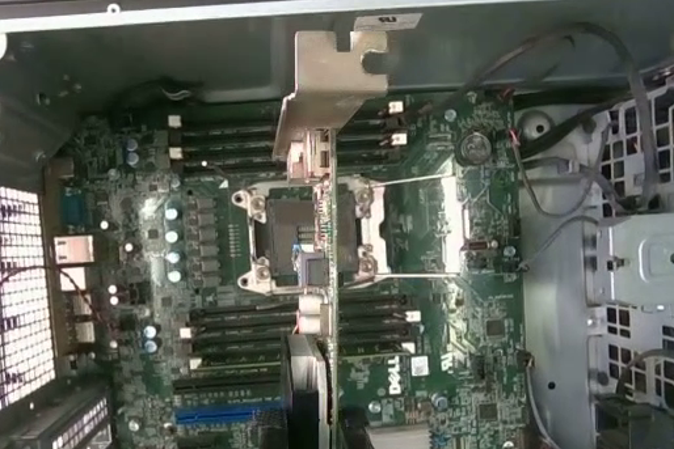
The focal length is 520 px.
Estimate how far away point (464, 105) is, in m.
0.348
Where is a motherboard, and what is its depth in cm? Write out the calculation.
Pixel: (193, 225)
Endpoints: (64, 296), (521, 284)
Apparent size = sqrt((521 - 64)^2 + (296 - 284)^2) = 457 px
Actual size: about 30.5 cm
Distance from the camera = focal length * actual size / apparent size = 520 * 30.5 / 457 = 34.7 cm
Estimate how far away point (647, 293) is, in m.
0.274
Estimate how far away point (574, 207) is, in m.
0.336
